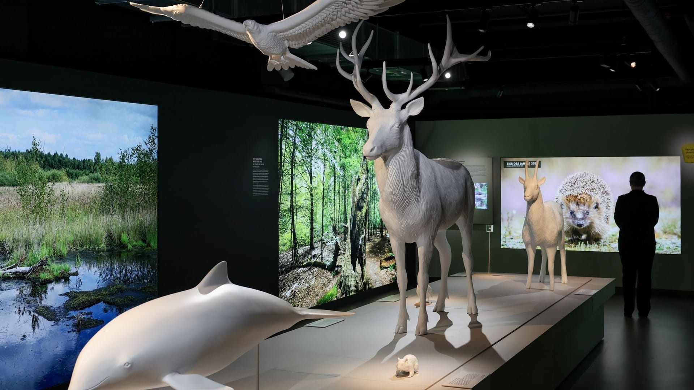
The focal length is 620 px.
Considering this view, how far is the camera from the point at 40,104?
446 cm

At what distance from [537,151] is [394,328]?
6.03 metres

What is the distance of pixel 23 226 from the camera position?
173 inches

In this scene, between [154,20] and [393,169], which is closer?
[393,169]

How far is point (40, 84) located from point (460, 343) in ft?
11.3

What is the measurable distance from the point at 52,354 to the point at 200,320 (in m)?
3.03

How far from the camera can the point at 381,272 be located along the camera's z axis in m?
9.32

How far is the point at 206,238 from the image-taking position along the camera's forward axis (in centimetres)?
597

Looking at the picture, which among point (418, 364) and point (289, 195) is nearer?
point (418, 364)

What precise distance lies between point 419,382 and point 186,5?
213 centimetres

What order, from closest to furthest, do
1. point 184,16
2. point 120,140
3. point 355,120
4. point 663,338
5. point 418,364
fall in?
1. point 184,16
2. point 418,364
3. point 120,140
4. point 663,338
5. point 355,120

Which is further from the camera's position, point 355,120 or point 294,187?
point 355,120

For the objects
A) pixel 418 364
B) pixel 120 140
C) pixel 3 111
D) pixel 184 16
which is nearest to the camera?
pixel 184 16

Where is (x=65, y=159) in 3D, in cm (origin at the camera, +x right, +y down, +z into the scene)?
(-209, -26, 465)

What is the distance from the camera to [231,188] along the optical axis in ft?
20.6

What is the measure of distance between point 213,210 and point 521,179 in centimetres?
307

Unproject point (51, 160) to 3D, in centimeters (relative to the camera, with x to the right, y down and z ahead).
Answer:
(-216, -25, 456)

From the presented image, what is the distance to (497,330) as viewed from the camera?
14.7 feet

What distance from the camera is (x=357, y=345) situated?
4016mm

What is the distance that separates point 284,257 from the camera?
7.14 m

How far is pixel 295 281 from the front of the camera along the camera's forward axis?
24.1ft

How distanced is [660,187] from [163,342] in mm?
8692

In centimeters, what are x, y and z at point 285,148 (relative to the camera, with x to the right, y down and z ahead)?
(-70, -53, 713)
